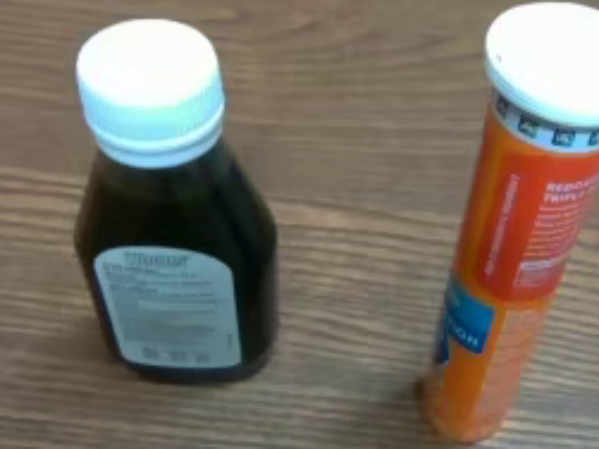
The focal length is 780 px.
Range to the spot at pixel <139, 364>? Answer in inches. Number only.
9.5
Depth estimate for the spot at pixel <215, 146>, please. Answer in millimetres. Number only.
192
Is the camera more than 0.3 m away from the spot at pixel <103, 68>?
Nope.
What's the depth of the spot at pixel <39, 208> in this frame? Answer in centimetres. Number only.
29.7
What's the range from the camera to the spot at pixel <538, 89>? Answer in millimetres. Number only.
135
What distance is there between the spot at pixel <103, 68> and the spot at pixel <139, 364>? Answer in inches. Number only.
3.9
